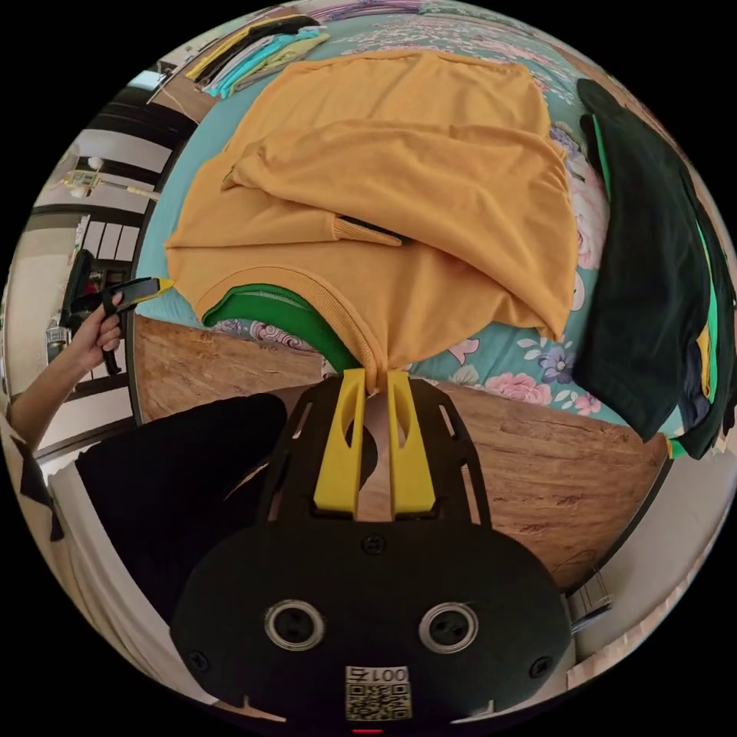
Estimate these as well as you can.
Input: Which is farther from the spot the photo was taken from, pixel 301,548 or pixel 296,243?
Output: Pixel 296,243.
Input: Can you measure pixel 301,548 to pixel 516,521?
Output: 45.4 inches.
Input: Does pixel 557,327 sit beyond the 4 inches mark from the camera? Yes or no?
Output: Yes.
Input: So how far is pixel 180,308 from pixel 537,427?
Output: 41.1 inches.
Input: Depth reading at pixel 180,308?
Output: 10.3 inches.
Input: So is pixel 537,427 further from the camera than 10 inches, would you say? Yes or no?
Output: Yes.
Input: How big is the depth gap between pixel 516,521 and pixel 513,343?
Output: 22.0 inches.
